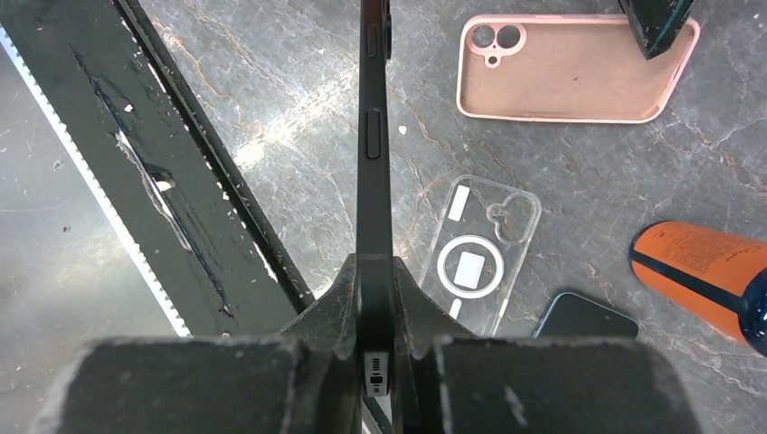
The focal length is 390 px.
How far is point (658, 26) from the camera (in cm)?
23.5
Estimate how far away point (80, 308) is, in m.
0.413
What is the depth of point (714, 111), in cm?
29.3
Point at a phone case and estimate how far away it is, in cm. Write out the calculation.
Pixel: (554, 68)
Edge pixels: (458, 66), (682, 70)
Span in the image = sqrt((682 - 458)^2 + (70 - 66)^2) = 224 px
Physical span: about 16.8 cm
Depth = focal length * physical span / span in the image = 390 * 16.8 / 224 = 29.2 cm
